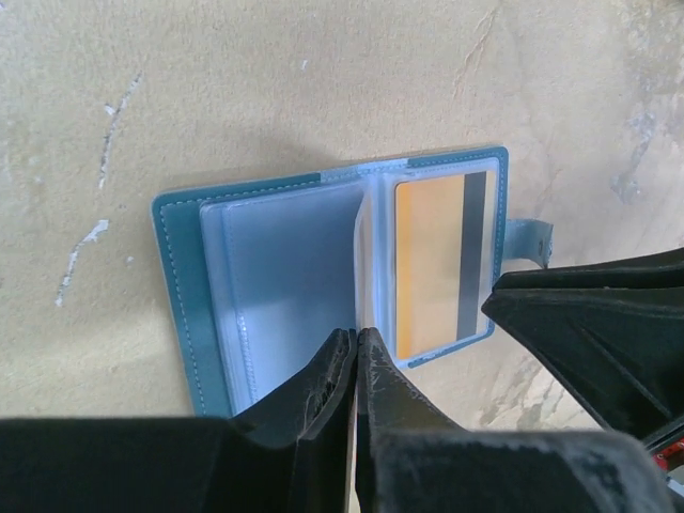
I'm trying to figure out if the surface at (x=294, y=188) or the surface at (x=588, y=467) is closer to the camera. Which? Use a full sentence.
Checking the surface at (x=294, y=188) against the surface at (x=588, y=467), the one with less depth is the surface at (x=588, y=467).
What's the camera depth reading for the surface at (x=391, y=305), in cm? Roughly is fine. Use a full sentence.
Measured from the camera, the surface at (x=391, y=305) is 21 centimetres away.
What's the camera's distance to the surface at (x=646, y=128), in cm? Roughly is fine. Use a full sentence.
The camera is separated from the surface at (x=646, y=128) by 27 centimetres.
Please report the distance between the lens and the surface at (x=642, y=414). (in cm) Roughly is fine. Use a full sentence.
The surface at (x=642, y=414) has a depth from the camera of 17 centimetres.
